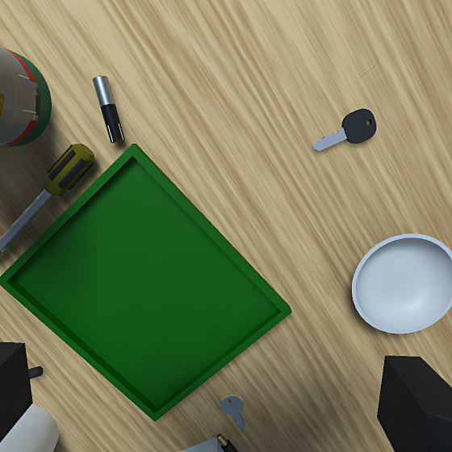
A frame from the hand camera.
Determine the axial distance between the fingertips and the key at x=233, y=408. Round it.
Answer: 16 cm along the approach axis.
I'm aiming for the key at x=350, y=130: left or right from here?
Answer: Confirmed: right.
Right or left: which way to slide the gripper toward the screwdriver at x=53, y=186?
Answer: Left, that's it.
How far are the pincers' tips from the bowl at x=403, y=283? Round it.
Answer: Estimated at 22 cm.
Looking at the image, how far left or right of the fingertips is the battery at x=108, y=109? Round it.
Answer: Approximately 8 cm left.
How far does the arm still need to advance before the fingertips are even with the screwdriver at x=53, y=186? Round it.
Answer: 14 cm from the fingertips.
